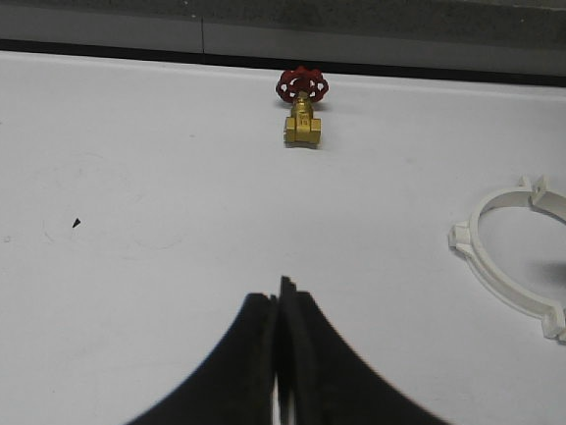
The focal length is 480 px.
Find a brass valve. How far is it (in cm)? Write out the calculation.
Location: (300, 87)
Opposite edges: (299, 141), (303, 66)
Size in pixels = √((303 - 299)² + (141 - 66)²) = 75 px
True size ≈ 7.4 cm
Depth = focal length · true size / size in pixels = 480 · 7.4 / 75 = 47.4 cm
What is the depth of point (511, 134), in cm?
50.2
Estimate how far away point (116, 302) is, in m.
0.353
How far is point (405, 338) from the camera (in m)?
0.352
